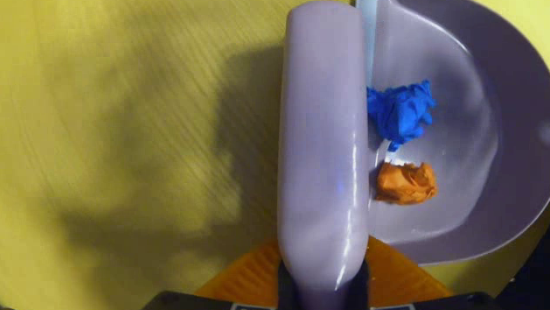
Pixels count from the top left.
Estimate depth: pixel [336, 167]. 4.3 in or so.
In terms of distance from the camera, by what margin does pixel [235, 133] exceed pixel [322, 103]? About 2.6 in.
Give an estimate of the distance between pixel [252, 95] and pixel [235, 133]. I get 1.2 in.
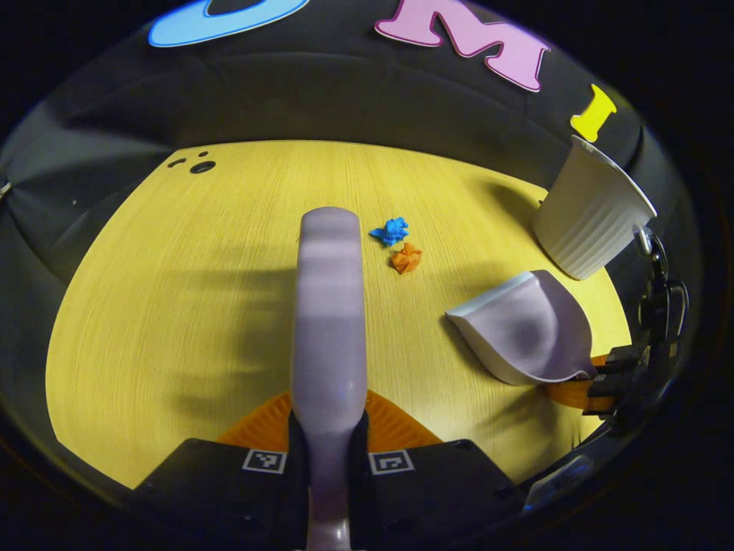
Estimate depth: pixel [405, 142]. 18.4 in or so.
In terms of distance from the camera, by what margin does pixel [492, 235] exceed pixel [364, 354]? About 10.2 in.
Give an estimate of the distance between pixel [358, 202] and pixel [451, 148]. I get 13.2 in.
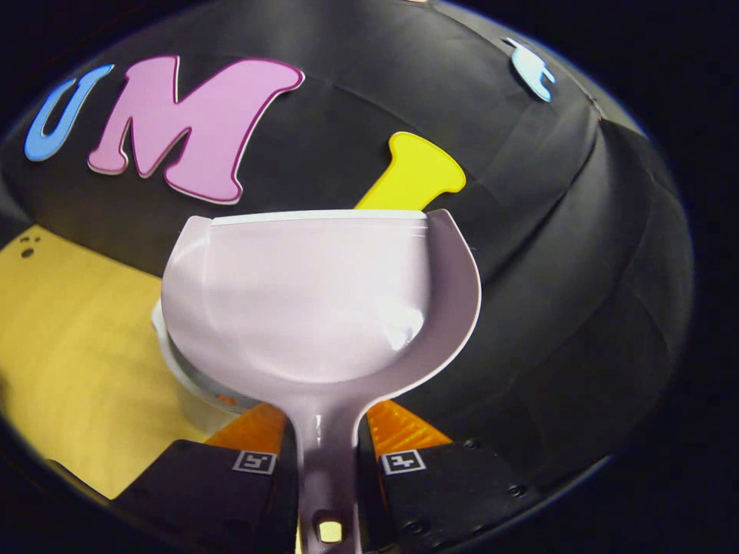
Estimate depth: pixel [465, 155]. 13.3 in or so.
In terms of distance from the camera, by what margin does pixel [217, 155] exceed pixel [184, 316]? About 5.3 in.
Give an estimate of the distance between pixel [184, 316] and pixel [217, 155]. I get 10.8 in.
